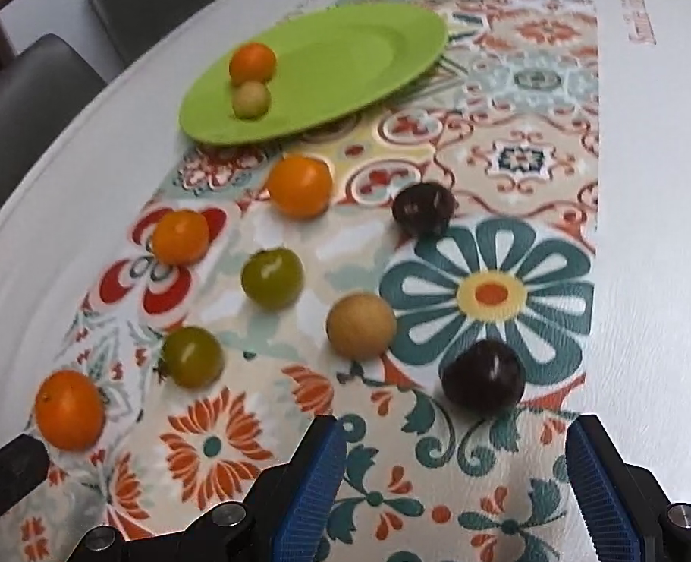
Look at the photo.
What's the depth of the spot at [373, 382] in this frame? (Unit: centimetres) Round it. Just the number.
18
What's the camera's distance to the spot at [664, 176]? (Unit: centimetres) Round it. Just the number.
20
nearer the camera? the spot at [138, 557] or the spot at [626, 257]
spot at [138, 557]
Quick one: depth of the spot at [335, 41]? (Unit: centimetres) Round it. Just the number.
38
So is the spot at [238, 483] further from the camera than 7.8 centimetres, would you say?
Yes
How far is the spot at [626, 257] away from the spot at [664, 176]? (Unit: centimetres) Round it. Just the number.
7
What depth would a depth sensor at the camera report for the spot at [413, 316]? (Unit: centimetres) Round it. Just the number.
19
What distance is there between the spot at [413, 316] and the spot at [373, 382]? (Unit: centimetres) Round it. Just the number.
3
